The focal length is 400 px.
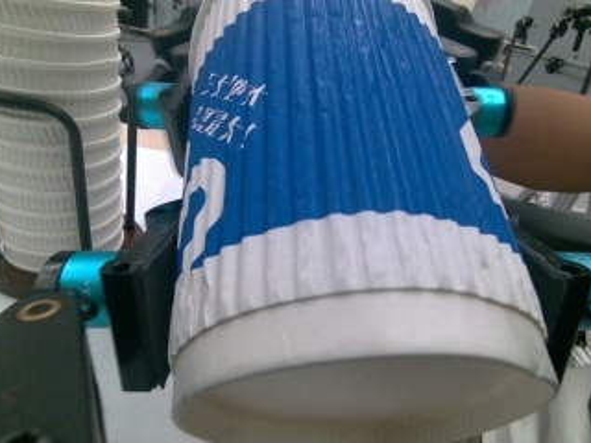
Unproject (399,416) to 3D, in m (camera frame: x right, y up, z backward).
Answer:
(0.020, -0.038, -0.077)

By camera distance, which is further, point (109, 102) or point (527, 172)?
point (527, 172)

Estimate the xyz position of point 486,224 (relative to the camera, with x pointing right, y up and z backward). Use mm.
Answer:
(30, 0, -64)

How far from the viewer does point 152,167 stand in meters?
0.442

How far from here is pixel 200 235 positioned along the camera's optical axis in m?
0.066

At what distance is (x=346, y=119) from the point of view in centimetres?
6.8

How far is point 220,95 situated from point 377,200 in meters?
0.039

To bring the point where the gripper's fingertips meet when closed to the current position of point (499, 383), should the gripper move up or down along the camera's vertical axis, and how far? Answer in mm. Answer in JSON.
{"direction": "down", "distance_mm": 18}

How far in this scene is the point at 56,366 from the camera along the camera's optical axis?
0.182 feet

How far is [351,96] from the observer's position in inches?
2.78

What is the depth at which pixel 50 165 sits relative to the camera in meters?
0.222

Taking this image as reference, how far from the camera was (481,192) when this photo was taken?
6.7 centimetres

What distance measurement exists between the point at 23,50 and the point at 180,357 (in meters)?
0.200

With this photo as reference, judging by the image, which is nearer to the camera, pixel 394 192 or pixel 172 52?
pixel 394 192

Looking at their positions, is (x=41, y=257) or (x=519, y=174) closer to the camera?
(x=41, y=257)

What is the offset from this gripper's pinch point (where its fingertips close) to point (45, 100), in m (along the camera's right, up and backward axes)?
(-0.138, 0.070, -0.091)

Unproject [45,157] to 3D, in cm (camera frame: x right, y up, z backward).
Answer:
(-13.9, 3.5, -21.9)

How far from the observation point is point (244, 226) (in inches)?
2.44

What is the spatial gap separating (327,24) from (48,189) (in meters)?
0.212

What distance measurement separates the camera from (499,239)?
0.209 feet

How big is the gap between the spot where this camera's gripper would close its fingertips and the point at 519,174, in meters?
0.302

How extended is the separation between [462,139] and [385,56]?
22mm

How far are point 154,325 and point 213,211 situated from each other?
0.029 m

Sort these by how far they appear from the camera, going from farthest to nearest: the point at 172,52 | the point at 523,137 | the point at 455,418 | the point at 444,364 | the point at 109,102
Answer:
the point at 523,137
the point at 109,102
the point at 172,52
the point at 455,418
the point at 444,364

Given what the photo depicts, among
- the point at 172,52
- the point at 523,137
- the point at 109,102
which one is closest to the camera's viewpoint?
the point at 172,52

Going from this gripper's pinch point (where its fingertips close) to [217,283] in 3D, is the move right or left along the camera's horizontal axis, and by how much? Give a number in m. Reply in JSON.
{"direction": "left", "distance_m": 0.020}

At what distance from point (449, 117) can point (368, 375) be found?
1.89 inches
